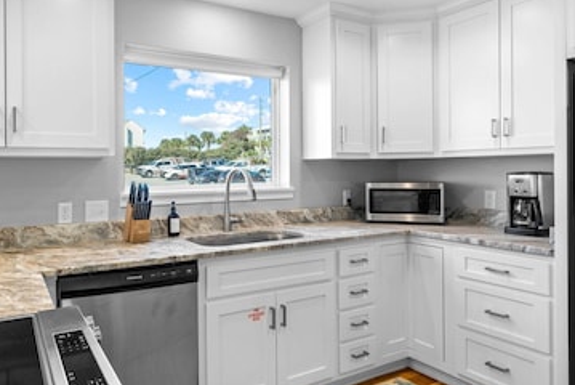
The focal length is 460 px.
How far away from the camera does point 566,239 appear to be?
2119 millimetres

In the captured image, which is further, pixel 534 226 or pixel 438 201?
pixel 438 201

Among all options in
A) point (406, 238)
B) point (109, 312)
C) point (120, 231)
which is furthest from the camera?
point (406, 238)

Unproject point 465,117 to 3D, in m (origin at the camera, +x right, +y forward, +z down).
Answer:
(1.12, 3.05, -0.48)

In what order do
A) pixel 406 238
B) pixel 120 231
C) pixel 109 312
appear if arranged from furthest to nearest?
pixel 406 238 > pixel 120 231 > pixel 109 312

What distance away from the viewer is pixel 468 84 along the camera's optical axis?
9.92 feet

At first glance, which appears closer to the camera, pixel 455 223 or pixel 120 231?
pixel 120 231

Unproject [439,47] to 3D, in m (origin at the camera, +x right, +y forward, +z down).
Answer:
(1.01, 3.18, -0.98)

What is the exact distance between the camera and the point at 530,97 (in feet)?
8.93

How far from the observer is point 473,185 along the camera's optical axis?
3314 mm

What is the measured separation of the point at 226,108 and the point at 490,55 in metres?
1.68

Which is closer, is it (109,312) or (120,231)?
(109,312)

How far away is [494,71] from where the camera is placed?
2.90 metres

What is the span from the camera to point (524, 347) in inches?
94.8

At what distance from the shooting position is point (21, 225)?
2219 mm

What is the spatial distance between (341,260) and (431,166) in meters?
1.34

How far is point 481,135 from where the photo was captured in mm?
2973

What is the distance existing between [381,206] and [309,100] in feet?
2.96

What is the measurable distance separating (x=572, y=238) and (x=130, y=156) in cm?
229

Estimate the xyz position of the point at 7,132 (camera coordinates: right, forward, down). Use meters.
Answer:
(-1.24, 1.90, -0.27)

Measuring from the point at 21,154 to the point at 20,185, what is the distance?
13.4 inches

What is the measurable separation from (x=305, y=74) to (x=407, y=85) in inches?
28.0

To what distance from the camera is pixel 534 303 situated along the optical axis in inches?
92.7
